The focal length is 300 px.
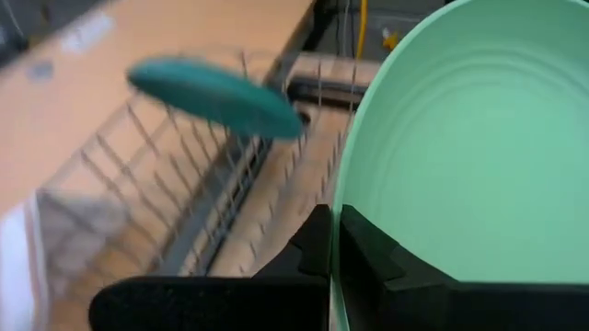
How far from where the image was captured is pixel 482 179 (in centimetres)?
14.2

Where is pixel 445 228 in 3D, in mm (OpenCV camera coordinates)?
(69, 28, 137)

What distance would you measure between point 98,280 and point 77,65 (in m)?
0.665

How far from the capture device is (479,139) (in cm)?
14.3

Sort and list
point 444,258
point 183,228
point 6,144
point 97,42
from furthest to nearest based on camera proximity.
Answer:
point 97,42 → point 6,144 → point 183,228 → point 444,258

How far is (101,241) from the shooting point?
47.3cm

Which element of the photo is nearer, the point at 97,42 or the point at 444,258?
the point at 444,258

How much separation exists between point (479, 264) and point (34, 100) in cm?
97.7

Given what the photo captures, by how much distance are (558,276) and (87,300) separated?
20.93 inches

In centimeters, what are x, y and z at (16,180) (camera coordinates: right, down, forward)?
(-55.4, 2.4, 58.1)

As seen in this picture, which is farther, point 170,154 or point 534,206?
point 170,154

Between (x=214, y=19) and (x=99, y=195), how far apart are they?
0.651m

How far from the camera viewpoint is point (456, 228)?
5.44 inches

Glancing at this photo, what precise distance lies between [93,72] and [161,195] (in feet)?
1.664

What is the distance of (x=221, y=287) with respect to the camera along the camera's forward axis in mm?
35

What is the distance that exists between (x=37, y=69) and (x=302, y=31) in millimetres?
762

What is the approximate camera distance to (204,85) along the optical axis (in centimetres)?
31.4

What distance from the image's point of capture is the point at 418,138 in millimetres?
136

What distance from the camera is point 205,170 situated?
555 millimetres

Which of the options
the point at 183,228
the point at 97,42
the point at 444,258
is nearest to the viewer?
the point at 444,258

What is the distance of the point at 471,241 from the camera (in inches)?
5.47

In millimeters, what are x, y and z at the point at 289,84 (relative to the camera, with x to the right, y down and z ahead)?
(-17, -191, 676)

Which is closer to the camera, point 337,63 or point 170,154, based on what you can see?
point 170,154
